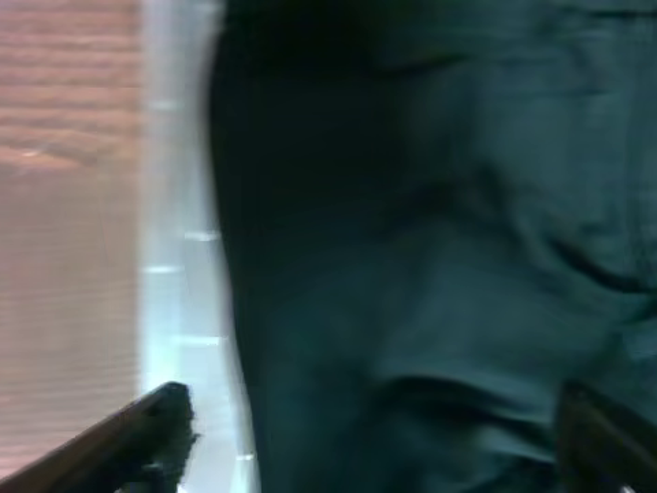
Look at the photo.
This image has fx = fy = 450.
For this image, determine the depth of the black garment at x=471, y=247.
10.3 in
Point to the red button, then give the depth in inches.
can't see any red button
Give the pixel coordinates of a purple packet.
can't see any purple packet
